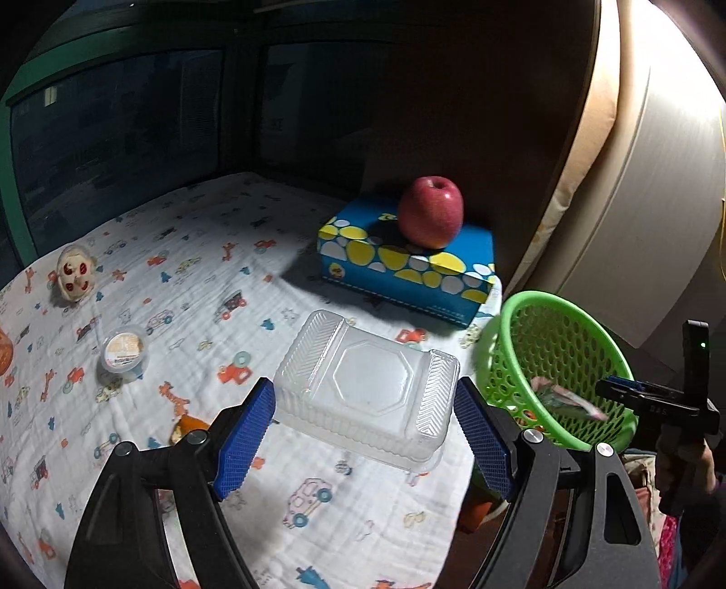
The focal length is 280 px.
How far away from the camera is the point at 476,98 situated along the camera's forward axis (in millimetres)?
293

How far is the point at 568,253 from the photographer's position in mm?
601

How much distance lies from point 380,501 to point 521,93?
51.6 cm

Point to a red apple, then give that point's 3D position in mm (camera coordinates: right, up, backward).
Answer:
(430, 211), at (75, 106, -286)

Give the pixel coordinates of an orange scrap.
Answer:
(188, 428)

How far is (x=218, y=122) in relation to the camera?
0.558m

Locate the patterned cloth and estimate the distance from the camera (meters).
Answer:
[204, 281], 0.363 meters

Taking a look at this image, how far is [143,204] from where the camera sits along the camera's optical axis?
1.551 feet

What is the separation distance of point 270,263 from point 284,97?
1.689 feet

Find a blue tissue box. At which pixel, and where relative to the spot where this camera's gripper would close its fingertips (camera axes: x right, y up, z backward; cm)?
(409, 263), offset (5.5, 8.7, -18.9)

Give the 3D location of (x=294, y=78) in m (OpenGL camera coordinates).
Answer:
(-0.171, 0.582, -0.512)

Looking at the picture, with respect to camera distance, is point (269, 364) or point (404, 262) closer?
point (269, 364)

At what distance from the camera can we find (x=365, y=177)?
45.4cm

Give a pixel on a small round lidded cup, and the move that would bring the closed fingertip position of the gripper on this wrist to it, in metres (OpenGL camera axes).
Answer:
(123, 351), offset (-0.271, -0.015, -0.097)

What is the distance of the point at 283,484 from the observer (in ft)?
0.657

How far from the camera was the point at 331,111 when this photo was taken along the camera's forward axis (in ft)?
1.763

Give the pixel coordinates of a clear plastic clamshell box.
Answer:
(367,390)

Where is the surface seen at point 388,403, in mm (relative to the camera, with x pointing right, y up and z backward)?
(11, -38, -108)

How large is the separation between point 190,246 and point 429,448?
490mm

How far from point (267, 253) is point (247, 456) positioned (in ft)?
1.282

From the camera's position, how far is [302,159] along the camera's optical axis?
0.654 metres

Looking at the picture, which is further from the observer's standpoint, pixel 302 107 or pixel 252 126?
pixel 252 126
